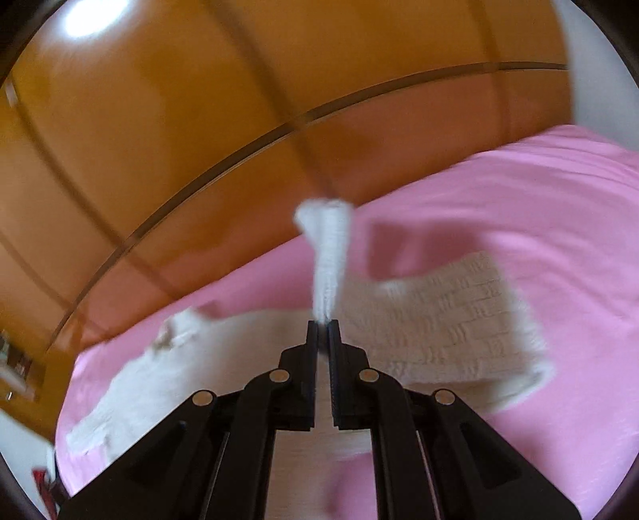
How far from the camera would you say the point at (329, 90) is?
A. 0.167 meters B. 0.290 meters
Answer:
B. 0.290 meters
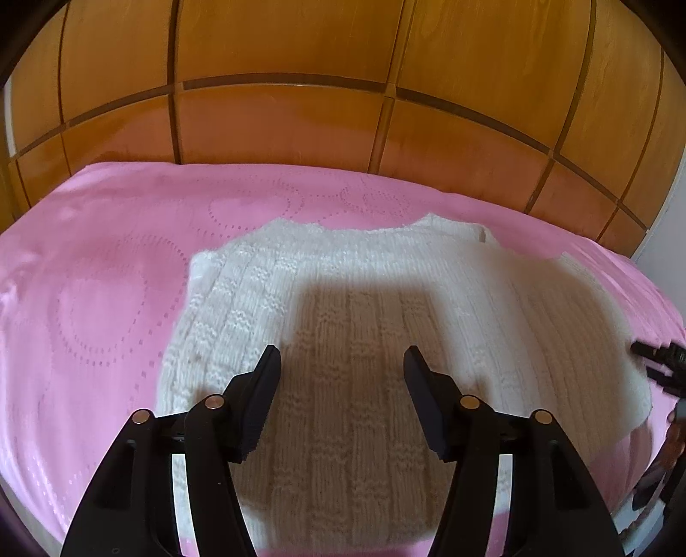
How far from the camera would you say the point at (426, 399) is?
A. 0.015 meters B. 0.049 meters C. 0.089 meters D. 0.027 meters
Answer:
C. 0.089 meters
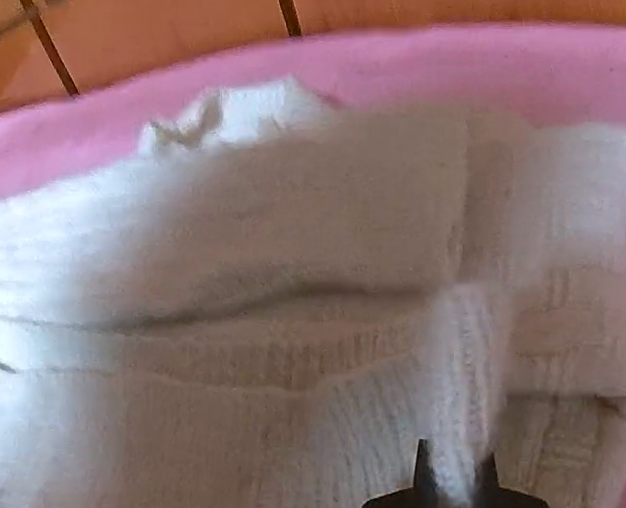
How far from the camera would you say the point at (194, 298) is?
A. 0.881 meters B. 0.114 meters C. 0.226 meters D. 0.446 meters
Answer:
C. 0.226 meters
